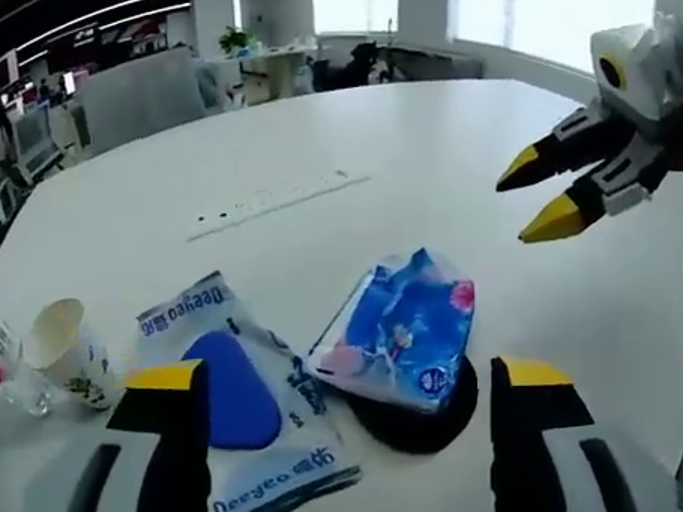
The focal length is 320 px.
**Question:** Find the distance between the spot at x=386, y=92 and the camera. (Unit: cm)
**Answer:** 96.1 cm

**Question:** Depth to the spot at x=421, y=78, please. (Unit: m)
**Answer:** 2.251 m

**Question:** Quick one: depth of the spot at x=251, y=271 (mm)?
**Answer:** 332 mm

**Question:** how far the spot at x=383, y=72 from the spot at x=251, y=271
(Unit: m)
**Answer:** 2.784 m

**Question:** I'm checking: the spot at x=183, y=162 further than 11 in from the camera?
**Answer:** yes

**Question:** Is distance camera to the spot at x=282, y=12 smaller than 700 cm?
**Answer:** yes

